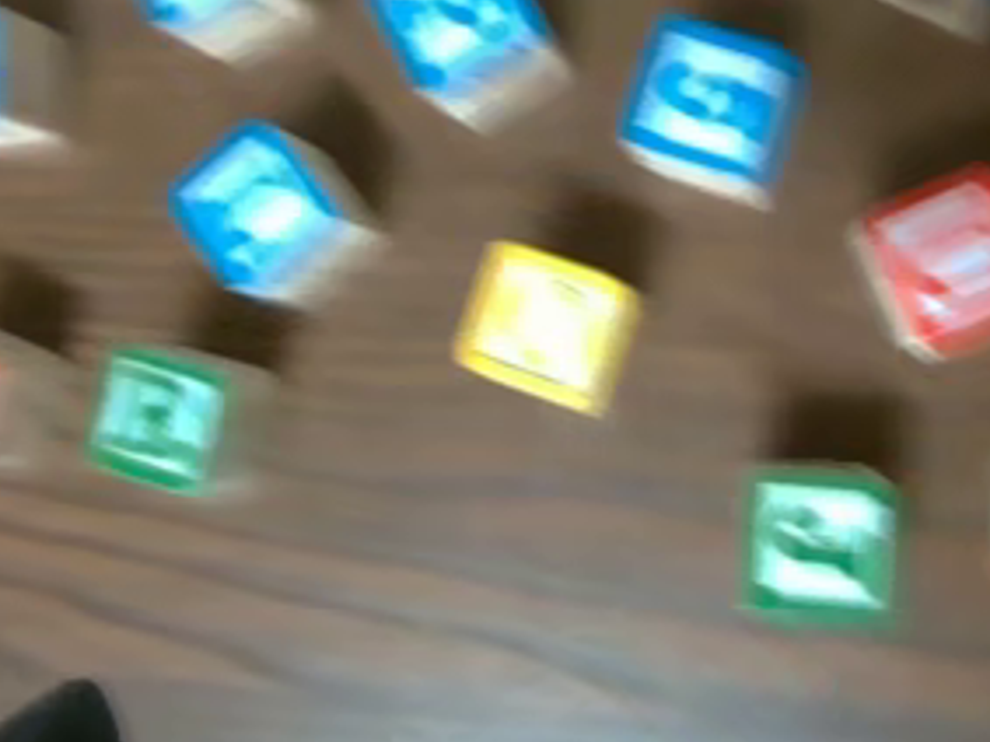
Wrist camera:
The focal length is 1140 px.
Any idea how far the blue-lettered cube at (711,110) is from the yellow-faced cube at (550,320)?
2.3 inches.
Looking at the picture, what's the actual width of the yellow-faced cube at (550,320)?
1.4 inches.
Need depth of the blue-lettered cube at (711,110) from the camera.
9.8 inches.
